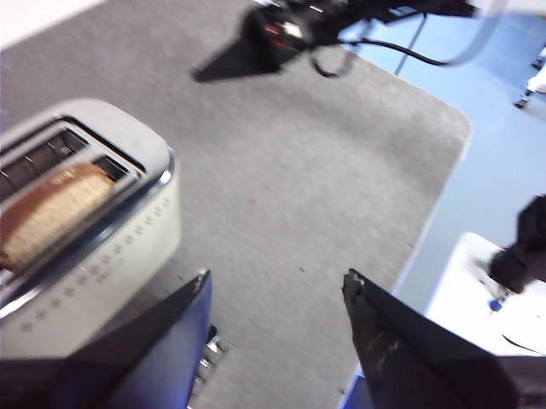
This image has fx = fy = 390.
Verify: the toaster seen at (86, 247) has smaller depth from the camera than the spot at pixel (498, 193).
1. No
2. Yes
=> 2. Yes
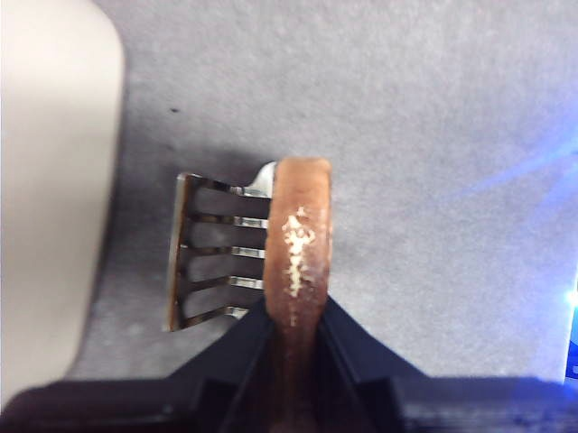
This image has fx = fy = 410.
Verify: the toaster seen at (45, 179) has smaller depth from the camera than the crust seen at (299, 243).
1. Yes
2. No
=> 2. No
